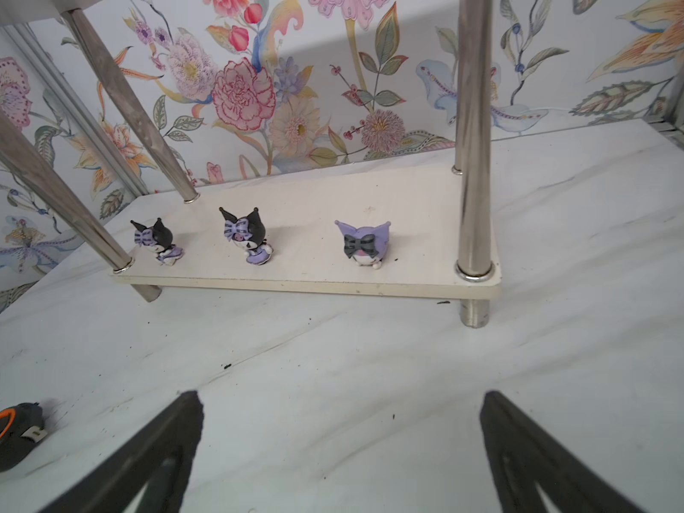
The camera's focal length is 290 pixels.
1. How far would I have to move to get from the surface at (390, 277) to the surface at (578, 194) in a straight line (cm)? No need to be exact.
29 centimeters
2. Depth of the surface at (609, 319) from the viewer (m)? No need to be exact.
0.26 meters
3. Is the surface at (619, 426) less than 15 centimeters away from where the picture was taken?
No
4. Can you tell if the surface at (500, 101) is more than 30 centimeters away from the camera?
Yes
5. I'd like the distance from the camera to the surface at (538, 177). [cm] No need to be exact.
41 centimeters
